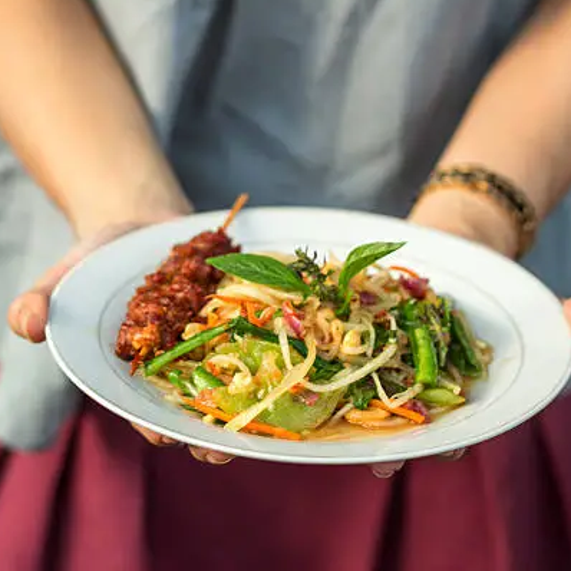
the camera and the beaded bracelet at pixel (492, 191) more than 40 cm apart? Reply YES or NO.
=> YES
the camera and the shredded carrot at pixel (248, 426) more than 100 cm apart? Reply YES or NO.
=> NO
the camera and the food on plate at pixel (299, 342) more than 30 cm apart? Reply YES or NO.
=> YES
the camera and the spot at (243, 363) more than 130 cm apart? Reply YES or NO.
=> NO
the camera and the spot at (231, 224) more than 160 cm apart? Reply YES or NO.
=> NO
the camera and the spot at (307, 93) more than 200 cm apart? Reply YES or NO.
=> NO
